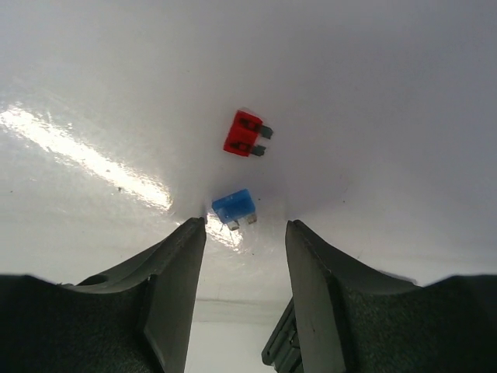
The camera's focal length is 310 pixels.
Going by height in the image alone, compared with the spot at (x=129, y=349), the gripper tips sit higher.
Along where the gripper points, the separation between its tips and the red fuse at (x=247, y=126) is 0.03 m.
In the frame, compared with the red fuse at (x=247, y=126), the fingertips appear lower.
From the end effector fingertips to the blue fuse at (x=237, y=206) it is 0.01 m.
